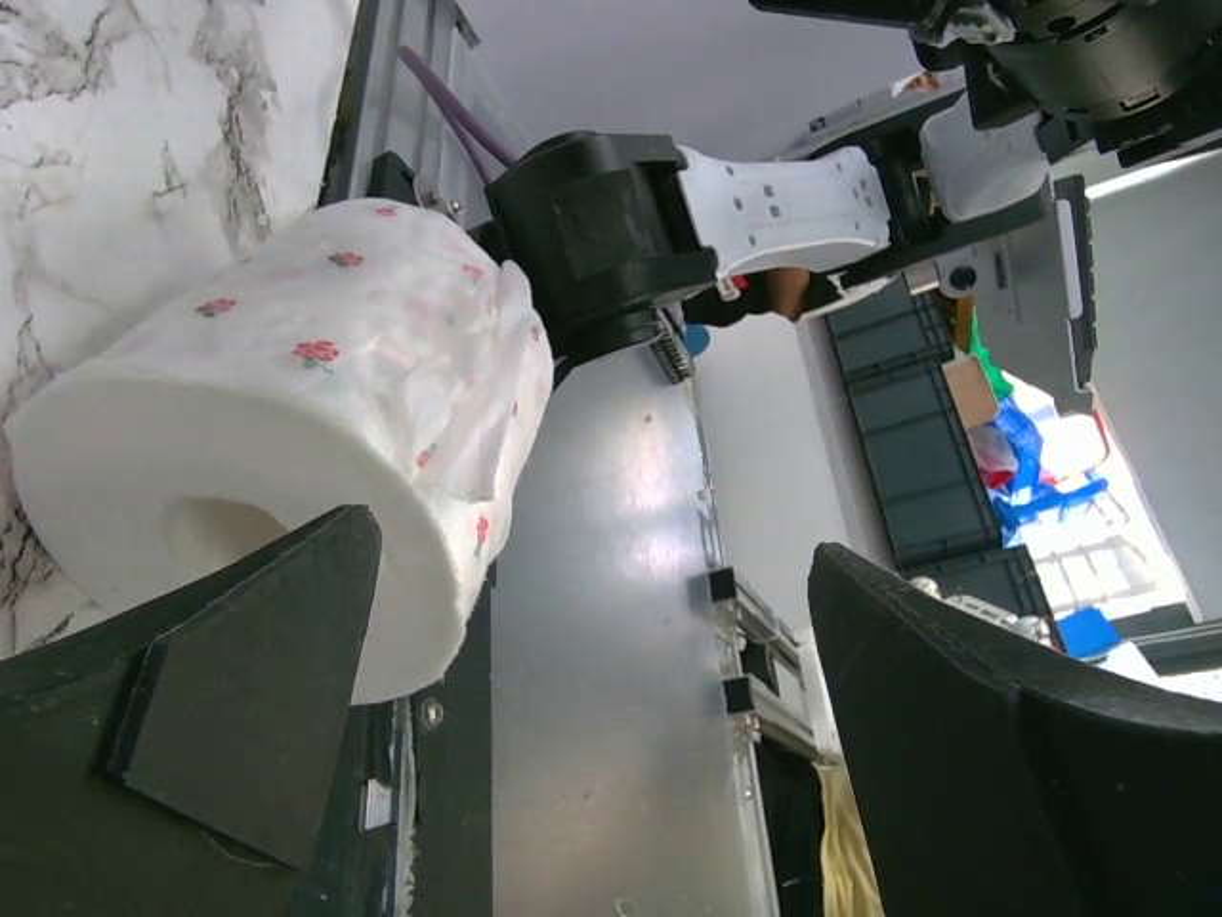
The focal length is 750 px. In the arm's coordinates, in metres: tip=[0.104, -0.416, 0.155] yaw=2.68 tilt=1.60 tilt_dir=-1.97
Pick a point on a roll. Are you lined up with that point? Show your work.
Roll: pixel (363, 363)
Spot straight below the gripper: (119, 707)
Gap right in the picture ≈ -0.036 m, ignoring height (the point only appears right of the landing spot because of the viewpoint)
Gap up in the picture ≈ 0.046 m
Picture right, in the arm's axes = (cos(yaw), sin(yaw)) = (cos(2.68), sin(2.68)) = (-0.895, 0.445)
Picture up, in the arm's axes = (-sin(yaw), cos(yaw)) = (-0.445, -0.895)
Move = gap right * picture right + gap up * picture up = -0.036 * (-0.895, 0.445) + 0.046 * (-0.445, -0.895) = (0.012, -0.057) m
Target = tip + move = (0.104, -0.416) + (0.012, -0.057) = (0.116, -0.473) m
Distance to move = sqrt(0.012^2 + (-0.057)^2) = 0.058 m
Lined up (within 0.02 m)? 0.058 >= 0.02, so no
